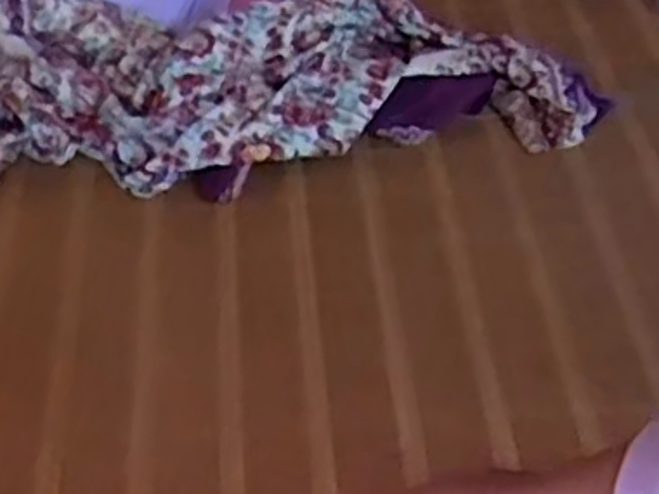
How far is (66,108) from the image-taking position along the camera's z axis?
4.750ft

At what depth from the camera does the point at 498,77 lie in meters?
1.546

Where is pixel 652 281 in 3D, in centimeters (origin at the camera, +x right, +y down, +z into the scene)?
(43.6, 4.6, 136.9)

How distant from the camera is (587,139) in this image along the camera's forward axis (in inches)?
57.74

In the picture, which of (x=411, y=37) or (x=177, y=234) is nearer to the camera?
(x=177, y=234)

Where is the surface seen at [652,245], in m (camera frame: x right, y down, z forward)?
(0.445, -0.003, 1.395)

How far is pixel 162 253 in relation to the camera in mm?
1425

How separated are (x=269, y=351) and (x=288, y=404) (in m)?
0.080

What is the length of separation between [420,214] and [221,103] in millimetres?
339

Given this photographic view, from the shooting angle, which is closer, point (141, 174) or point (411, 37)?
point (141, 174)

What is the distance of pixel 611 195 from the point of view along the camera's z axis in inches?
56.60

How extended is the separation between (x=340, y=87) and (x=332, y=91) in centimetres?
1.5

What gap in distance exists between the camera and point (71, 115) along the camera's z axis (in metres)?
1.449

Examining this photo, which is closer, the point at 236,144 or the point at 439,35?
the point at 236,144

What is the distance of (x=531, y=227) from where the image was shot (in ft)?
4.601

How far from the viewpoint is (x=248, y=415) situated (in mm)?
1319

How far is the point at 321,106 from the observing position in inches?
57.39

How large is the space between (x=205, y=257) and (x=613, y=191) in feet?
1.935

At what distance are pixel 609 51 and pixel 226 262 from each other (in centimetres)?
75.8

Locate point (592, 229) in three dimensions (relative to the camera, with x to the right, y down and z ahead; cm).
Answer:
(36.8, -2.5, 141.6)

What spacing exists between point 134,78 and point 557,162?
0.658 m
